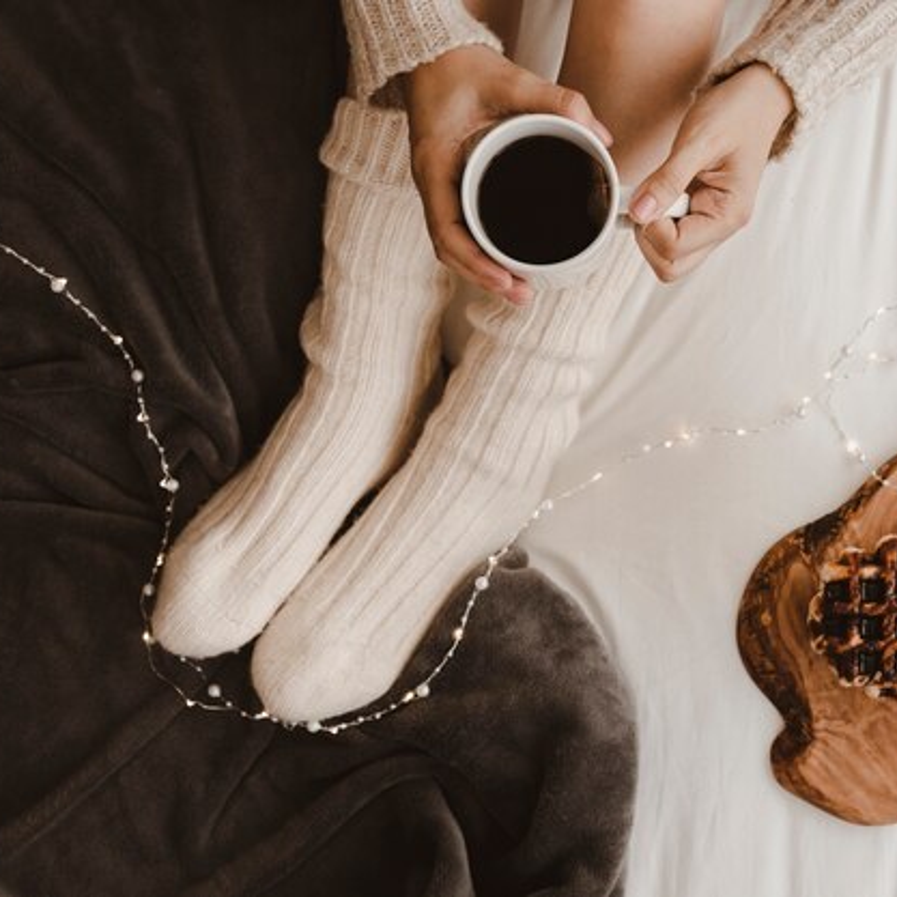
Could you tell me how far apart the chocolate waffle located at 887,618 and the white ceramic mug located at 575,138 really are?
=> Roughly 12.8 inches.
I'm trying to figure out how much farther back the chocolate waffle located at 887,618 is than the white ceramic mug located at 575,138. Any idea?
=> Roughly 6.6 inches.
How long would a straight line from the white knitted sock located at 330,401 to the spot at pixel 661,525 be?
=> Roughly 8.1 inches.
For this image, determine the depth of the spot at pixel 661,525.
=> Roughly 37.1 inches.
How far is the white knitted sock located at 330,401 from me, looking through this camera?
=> Roughly 36.3 inches.
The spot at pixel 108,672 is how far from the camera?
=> Roughly 36.6 inches.
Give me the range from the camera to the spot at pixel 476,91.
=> Roughly 29.4 inches.
